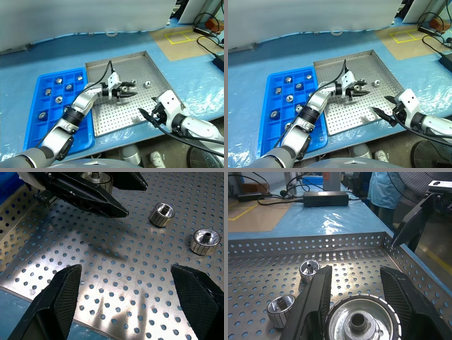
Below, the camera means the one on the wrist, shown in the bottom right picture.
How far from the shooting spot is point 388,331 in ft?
0.223

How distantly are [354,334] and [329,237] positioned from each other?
10.17 inches

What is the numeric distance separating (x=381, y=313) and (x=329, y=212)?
21.17 inches

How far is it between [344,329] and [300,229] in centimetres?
39.2

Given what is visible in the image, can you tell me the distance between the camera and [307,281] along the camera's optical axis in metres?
0.233

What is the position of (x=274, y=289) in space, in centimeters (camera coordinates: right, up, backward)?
(-10.6, -5.1, -22.2)

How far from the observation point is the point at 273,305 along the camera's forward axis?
0.565 ft

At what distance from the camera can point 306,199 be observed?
1.994 ft

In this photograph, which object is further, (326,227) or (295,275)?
(326,227)

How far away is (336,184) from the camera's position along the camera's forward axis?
75.5 cm

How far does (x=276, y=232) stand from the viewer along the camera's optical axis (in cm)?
40.5

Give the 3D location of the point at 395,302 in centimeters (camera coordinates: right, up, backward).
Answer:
(3.3, -2.6, -8.1)

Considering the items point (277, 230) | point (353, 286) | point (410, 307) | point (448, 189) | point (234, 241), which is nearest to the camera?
point (410, 307)

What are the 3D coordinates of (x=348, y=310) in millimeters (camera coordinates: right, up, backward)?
(5, -30, -79)

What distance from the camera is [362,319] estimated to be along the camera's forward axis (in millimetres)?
70

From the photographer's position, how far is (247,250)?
295 mm

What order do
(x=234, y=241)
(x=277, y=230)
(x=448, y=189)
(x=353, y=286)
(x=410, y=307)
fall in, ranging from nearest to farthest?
(x=410, y=307) → (x=448, y=189) → (x=353, y=286) → (x=234, y=241) → (x=277, y=230)

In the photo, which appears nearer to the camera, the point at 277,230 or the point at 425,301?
the point at 425,301

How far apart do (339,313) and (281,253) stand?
0.264 meters

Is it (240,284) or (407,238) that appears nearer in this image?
(407,238)

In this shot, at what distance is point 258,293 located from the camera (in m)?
0.217

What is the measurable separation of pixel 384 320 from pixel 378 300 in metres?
0.011

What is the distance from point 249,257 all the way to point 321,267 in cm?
16.6
